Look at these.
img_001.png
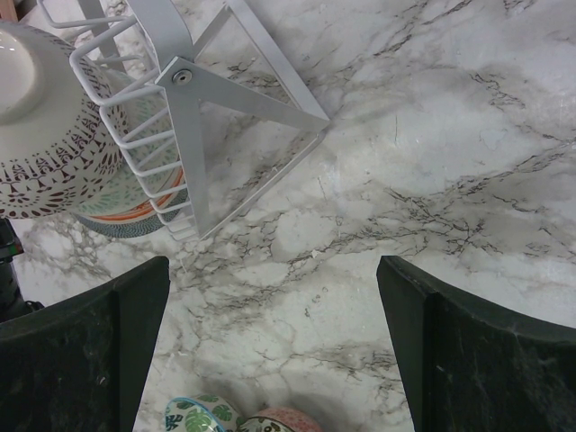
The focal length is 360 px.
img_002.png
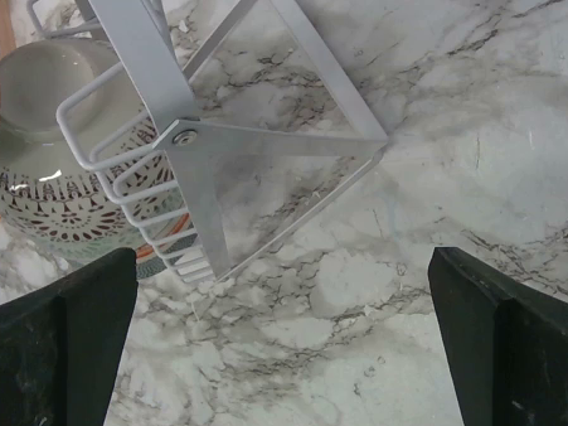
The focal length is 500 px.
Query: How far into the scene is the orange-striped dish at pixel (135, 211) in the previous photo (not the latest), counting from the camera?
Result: 281mm
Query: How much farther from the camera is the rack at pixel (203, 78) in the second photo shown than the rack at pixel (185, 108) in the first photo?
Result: 265mm
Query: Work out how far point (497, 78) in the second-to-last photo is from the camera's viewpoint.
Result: 241mm
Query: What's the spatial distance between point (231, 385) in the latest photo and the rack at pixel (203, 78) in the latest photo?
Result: 277mm
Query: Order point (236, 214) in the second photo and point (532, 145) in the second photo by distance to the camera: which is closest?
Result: point (532, 145) in the second photo
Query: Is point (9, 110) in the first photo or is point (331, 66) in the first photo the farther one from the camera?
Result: point (331, 66) in the first photo
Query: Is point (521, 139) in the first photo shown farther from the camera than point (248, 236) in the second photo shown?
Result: no
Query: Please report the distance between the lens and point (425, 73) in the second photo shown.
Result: 297mm
